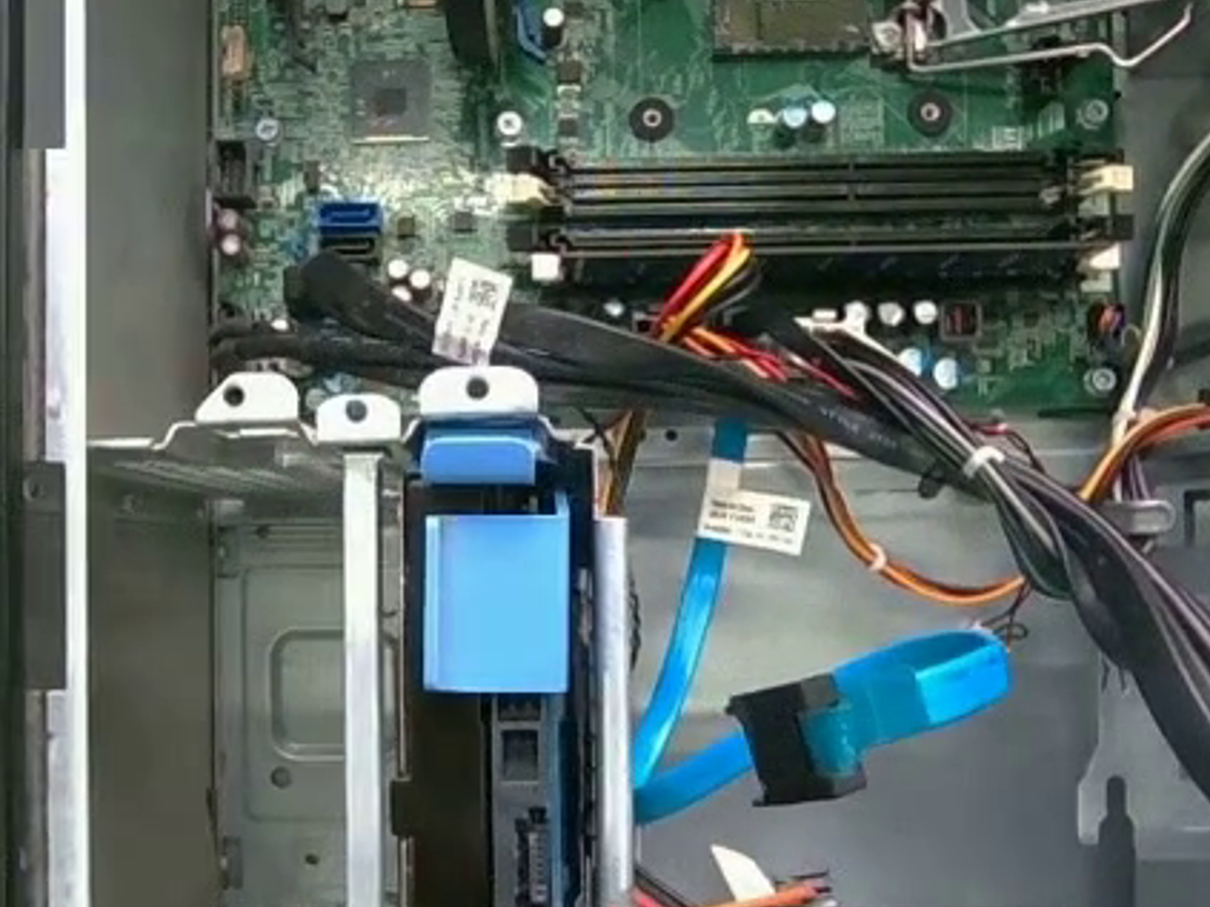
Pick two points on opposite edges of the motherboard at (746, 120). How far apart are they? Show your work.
Real size ≈ 24.3 cm
Edge pixels: (215, 120), (1117, 120)
Apparent size = 1117 - 215 = 902 px
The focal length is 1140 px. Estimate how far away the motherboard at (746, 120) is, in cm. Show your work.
Depth = focal length * real size / apparent size = 1140 * 24.3 / 902 = 30.7 cm
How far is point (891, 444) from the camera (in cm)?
25.0
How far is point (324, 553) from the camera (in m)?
0.32
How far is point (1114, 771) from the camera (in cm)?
25.8
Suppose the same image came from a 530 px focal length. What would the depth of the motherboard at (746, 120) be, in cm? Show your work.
Depth = focal length * real size / apparent size = 530 * 24.3 / 902 = 14.3 cm
